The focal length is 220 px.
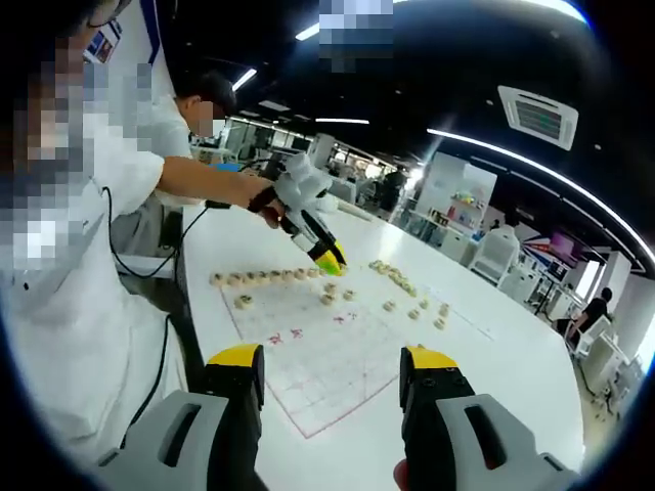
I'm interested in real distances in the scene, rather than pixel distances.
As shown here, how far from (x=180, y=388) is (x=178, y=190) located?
1.155ft

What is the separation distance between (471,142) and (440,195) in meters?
1.461

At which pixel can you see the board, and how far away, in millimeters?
(307, 358), 265 millimeters

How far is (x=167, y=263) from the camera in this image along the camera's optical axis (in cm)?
42.8

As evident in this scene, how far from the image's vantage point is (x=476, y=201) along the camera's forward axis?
3444 mm

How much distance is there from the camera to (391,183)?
4610mm

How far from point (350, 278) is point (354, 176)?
4841mm

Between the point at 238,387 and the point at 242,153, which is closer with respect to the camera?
the point at 238,387

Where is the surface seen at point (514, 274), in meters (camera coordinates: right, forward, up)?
(2.410, 2.079, -0.323)

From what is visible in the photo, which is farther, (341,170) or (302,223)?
(341,170)

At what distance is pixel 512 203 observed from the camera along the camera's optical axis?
12.563 ft

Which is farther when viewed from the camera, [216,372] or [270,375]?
[270,375]

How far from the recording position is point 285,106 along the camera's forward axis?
14.994 ft

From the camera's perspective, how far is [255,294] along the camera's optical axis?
1.163ft

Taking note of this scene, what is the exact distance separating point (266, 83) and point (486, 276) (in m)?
5.217

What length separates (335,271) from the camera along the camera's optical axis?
355 mm

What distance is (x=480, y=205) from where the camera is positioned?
338.2cm

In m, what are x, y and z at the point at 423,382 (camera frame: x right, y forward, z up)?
(0.039, 0.073, -0.056)
